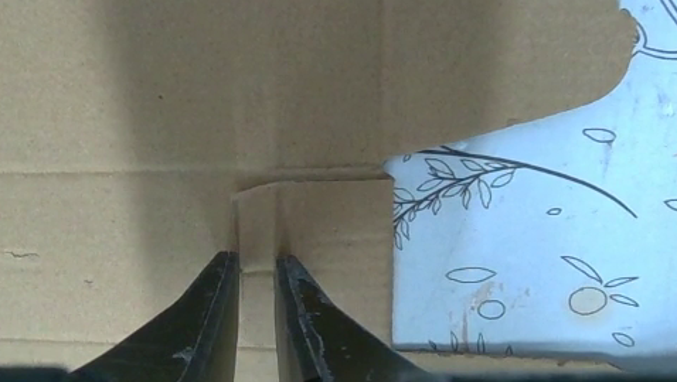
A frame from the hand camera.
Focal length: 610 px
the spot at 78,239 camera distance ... 0.15 m.
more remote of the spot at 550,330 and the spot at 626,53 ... The spot at 550,330.
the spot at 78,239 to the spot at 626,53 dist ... 0.13 m.
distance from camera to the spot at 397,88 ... 0.14 m.
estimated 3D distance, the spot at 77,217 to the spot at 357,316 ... 0.07 m.
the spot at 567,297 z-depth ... 0.15 m.
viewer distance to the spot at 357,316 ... 0.16 m.
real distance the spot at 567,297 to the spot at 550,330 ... 0.01 m.
